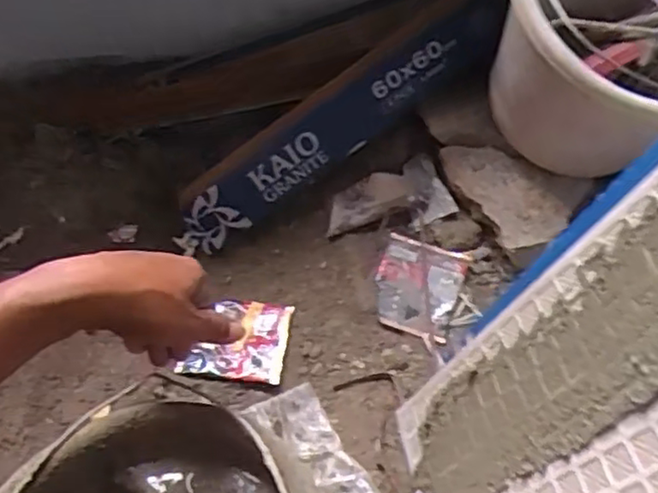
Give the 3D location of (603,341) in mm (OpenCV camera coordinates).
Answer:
(182, 63, 448)

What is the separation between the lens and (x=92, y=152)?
92.3 centimetres

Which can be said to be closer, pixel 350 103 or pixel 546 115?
pixel 546 115

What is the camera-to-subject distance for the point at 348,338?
0.721m

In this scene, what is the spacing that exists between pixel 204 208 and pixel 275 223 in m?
0.089

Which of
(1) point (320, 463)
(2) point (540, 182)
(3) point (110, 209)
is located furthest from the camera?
(3) point (110, 209)

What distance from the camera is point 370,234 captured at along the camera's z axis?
776 millimetres

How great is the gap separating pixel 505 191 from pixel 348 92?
0.688ft

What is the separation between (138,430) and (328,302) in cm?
28.5

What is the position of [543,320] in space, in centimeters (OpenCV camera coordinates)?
(15.7, 5.4, 49.6)

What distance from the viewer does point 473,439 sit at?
0.556 meters

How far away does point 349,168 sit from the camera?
791 mm

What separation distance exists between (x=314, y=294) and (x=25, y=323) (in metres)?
0.394

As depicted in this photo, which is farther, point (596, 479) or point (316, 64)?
point (316, 64)

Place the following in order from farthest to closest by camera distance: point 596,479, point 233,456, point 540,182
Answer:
point 540,182 > point 233,456 > point 596,479

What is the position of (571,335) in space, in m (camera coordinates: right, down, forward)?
(0.170, 0.063, 0.473)

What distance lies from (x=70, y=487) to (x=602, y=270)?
0.412 m

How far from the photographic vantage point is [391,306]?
2.396 feet

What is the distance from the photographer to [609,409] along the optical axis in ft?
1.432

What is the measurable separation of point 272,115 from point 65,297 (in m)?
0.449

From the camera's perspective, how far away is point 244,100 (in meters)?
0.790

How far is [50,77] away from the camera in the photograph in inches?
32.27
